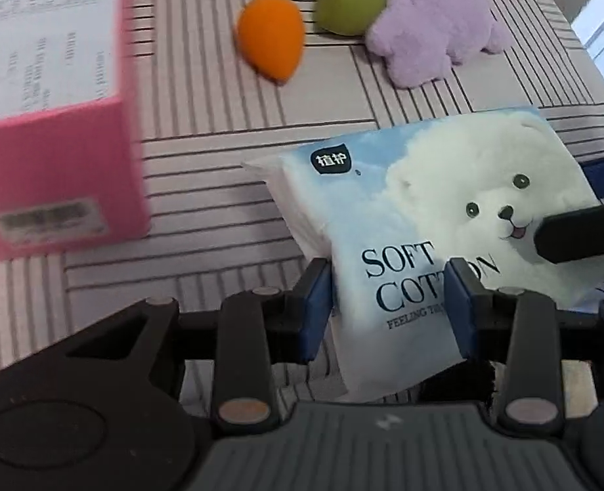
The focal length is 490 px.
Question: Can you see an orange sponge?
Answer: Yes

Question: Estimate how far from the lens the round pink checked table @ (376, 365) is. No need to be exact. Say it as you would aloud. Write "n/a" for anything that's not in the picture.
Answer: n/a

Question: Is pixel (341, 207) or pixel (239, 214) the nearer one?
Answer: Pixel (341, 207)

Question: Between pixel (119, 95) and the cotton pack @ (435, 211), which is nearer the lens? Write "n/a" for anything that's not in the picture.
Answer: Pixel (119, 95)

